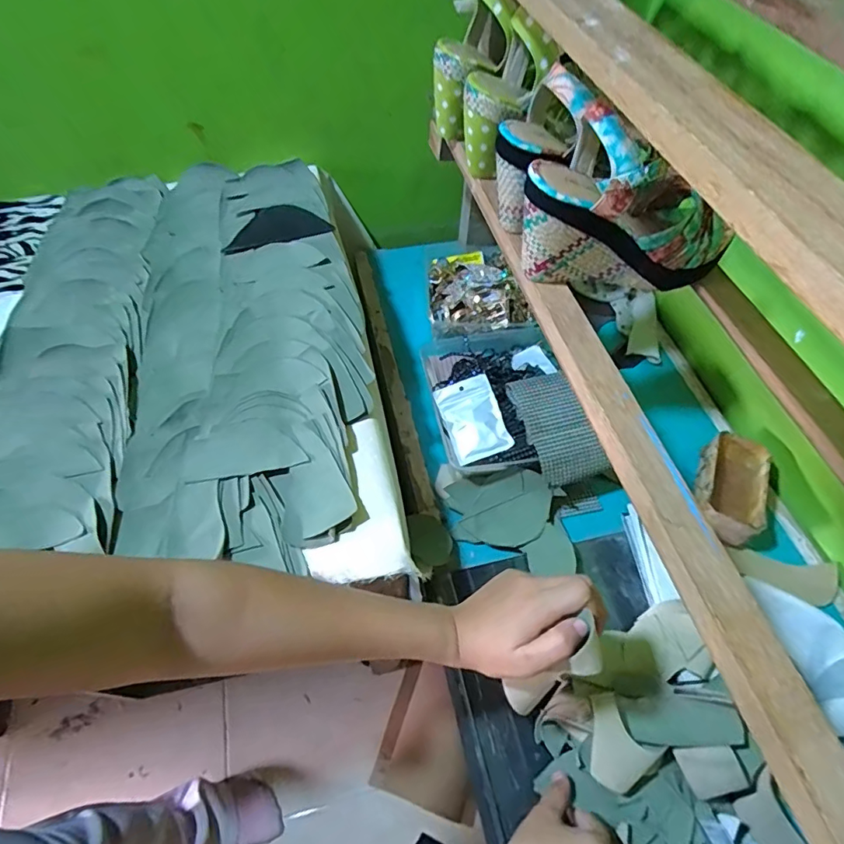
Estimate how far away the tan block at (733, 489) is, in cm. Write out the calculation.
Endpoints: (733, 433), (733, 547)
Physical size ≈ 13.8 cm
Size in pixels = 547 - 433 = 114 px
Focal length ≈ 500 px
Distance = focal length × physical size / size in pixels = 500 × 13.8 / 114 = 60.5 cm
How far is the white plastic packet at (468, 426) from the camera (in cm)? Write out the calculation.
Endpoints: (458, 381), (488, 458)
Physical size ≈ 9.7 cm
Size in pixels = √((488 - 458)² + (458 - 381)²) = 83 px
Distance = focal length × physical size / size in pixels = 500 × 9.7 / 83 = 58.4 cm
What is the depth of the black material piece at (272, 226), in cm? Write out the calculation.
Endpoints: (223, 249), (333, 227)
Physical size ≈ 14.6 cm
Size in pixels = √((333 - 223)² + (249 - 227)²) = 112 px
Distance = focal length × physical size / size in pixels = 500 × 14.6 / 112 = 65.2 cm
